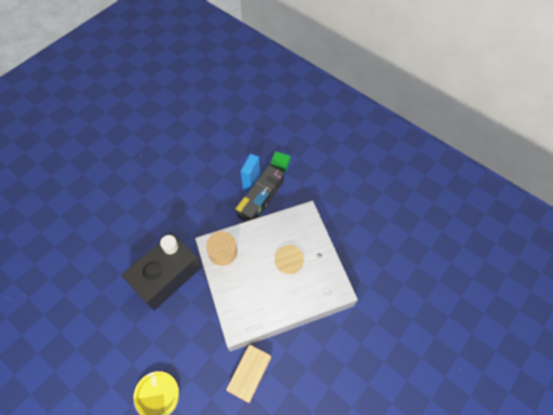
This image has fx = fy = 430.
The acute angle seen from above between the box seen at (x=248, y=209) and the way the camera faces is 32 degrees.
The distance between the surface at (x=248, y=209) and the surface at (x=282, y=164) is 0.097 m.
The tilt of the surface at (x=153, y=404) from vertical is 90 degrees.
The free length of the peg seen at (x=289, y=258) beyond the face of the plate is 0.006 m.
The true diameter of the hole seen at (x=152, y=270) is 0.026 m.
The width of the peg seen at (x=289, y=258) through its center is 0.040 m.
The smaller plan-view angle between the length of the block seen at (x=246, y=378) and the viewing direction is 26 degrees.
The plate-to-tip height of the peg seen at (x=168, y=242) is 0.015 m.
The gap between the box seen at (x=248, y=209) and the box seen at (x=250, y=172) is 0.006 m.
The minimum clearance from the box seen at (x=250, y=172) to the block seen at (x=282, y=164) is 0.021 m.
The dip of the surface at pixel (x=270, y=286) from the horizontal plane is 0 degrees.
